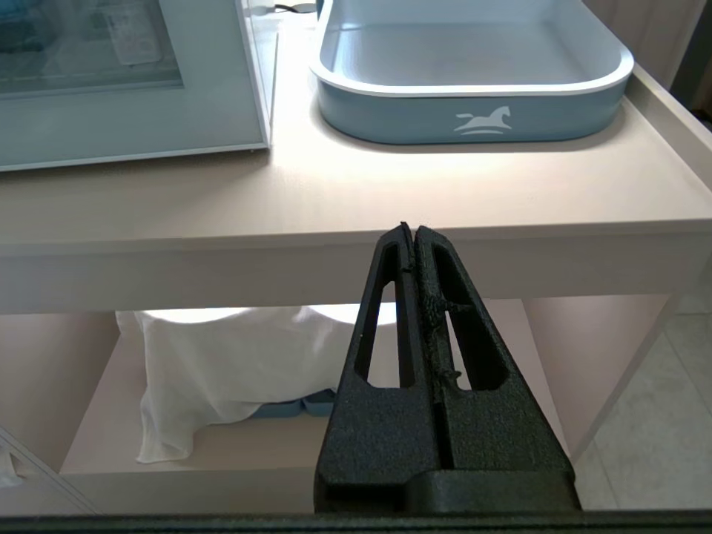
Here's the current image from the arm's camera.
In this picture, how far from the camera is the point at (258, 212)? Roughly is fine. 0.42 metres.
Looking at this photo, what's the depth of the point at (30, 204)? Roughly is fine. 0.45 metres.
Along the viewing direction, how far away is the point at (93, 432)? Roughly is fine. 0.82 metres.
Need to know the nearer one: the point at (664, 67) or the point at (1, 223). The point at (1, 223).
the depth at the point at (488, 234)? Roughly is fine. 0.40 metres.
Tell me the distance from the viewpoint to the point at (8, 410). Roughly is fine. 0.68 metres.
